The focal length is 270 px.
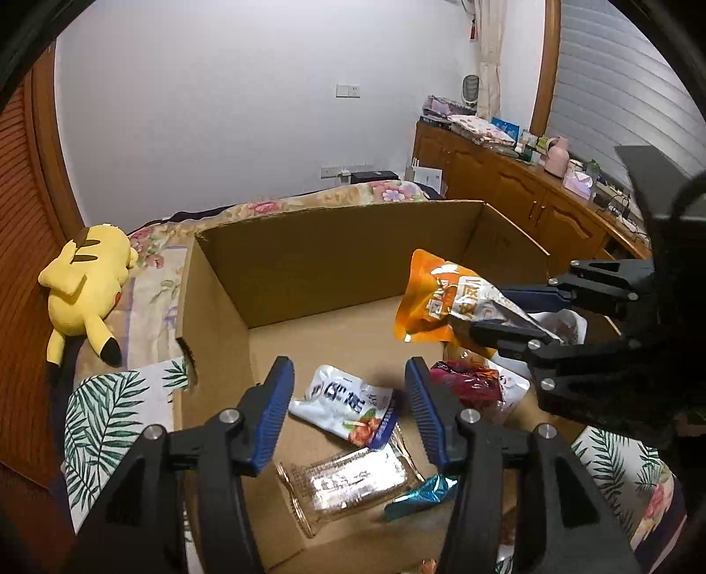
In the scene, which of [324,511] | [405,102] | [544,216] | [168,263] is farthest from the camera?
[405,102]

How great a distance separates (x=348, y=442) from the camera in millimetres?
197

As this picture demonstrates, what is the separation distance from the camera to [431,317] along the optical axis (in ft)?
0.552

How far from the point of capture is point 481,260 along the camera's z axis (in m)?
0.301

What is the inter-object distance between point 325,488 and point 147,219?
77.67 inches

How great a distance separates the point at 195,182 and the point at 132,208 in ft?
1.623

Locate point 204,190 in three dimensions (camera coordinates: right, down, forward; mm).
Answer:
(-969, -638, 1519)

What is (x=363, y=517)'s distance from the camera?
15.0 centimetres

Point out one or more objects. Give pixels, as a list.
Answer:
- clear crinkled wrapper (349, 482)

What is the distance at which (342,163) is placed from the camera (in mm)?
1829

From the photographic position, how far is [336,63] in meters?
1.294

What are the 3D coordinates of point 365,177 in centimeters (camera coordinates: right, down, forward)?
(9.0, -78.7, 185.4)

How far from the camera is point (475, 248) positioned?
1.004 ft

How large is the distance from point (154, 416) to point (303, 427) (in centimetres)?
14.7

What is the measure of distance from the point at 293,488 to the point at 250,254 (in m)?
0.192

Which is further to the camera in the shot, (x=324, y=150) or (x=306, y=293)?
(x=324, y=150)

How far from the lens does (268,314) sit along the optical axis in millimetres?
271

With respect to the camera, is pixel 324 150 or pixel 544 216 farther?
pixel 324 150
